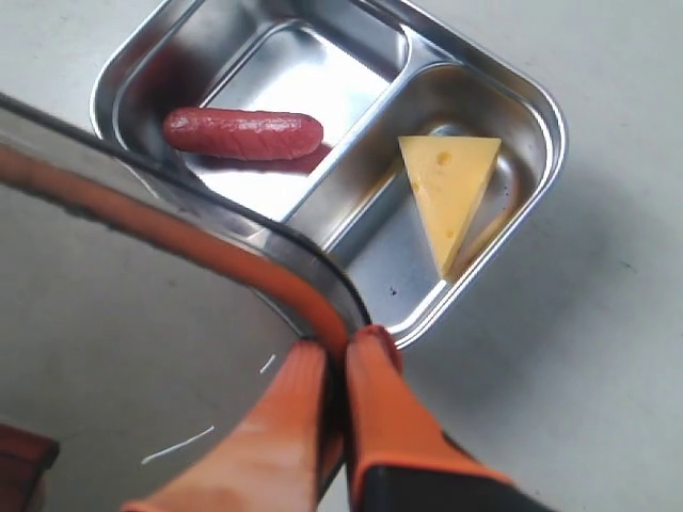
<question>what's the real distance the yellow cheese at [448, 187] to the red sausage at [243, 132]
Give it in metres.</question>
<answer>The distance is about 0.120 m.</answer>
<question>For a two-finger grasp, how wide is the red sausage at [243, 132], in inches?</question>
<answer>About 1.2 in.</answer>
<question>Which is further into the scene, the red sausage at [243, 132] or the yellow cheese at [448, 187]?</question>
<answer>The red sausage, I'd say.</answer>
